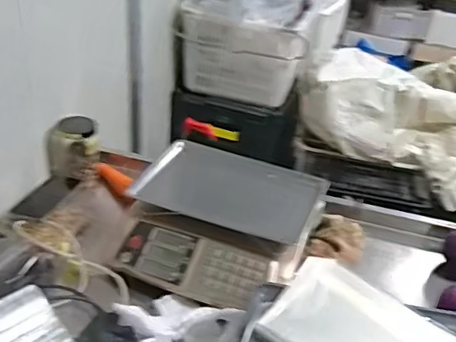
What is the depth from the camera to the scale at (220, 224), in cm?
105.9
